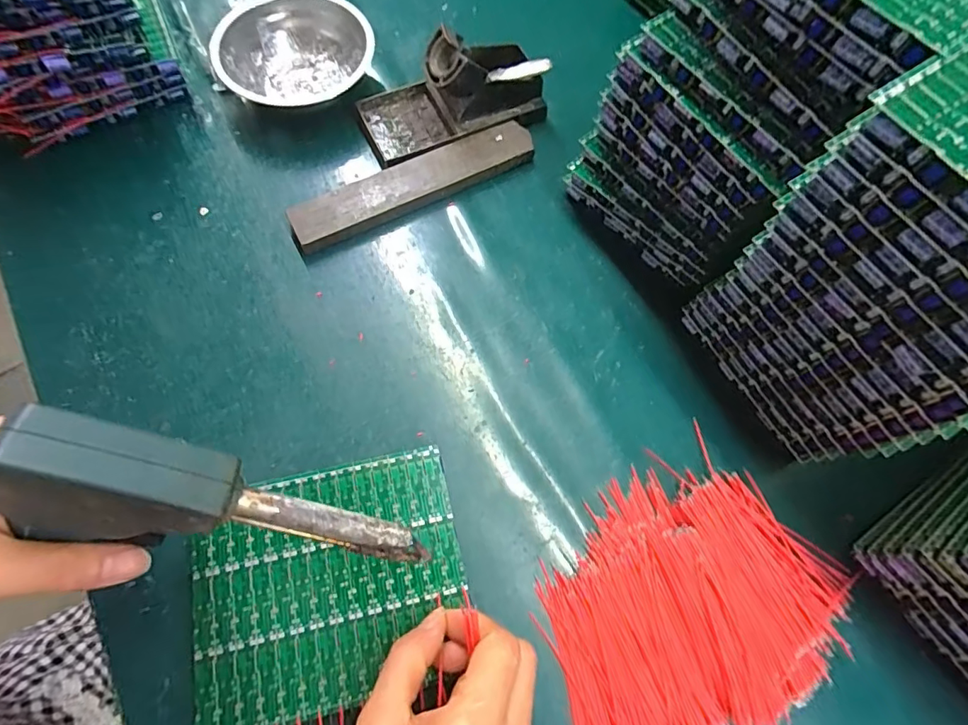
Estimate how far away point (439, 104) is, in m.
0.381
